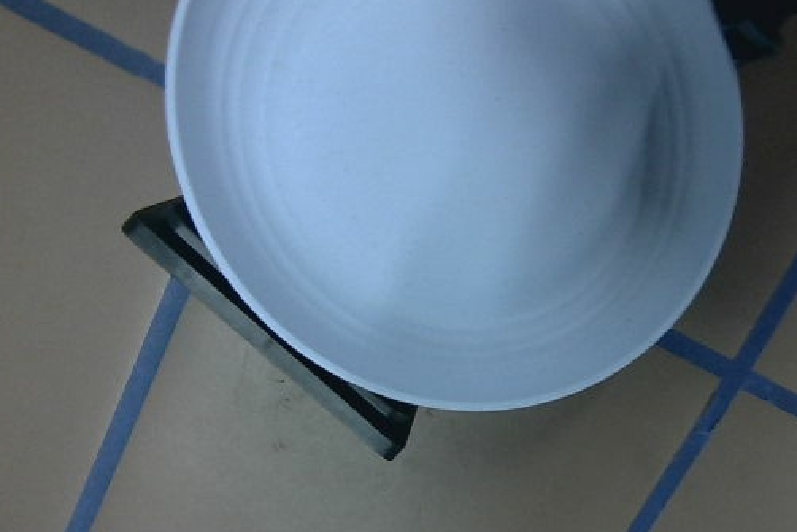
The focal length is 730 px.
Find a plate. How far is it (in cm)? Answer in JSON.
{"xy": [461, 175], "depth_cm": 28.6}
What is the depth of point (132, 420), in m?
0.327
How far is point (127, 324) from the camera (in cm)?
31.4
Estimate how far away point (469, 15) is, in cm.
27.0
